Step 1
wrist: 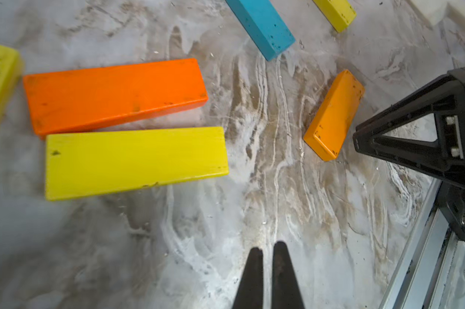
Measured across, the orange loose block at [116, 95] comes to 30 mm.
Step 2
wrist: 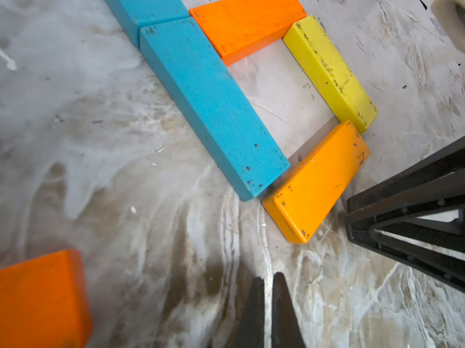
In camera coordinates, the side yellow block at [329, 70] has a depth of 151 mm.
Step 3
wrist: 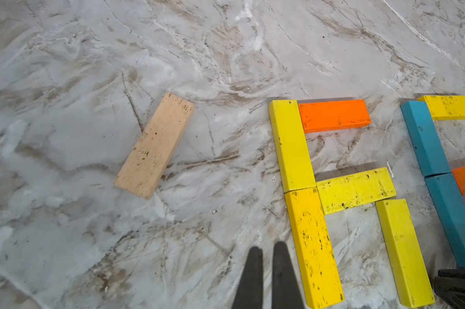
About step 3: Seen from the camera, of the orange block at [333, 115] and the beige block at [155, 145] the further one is the orange block.
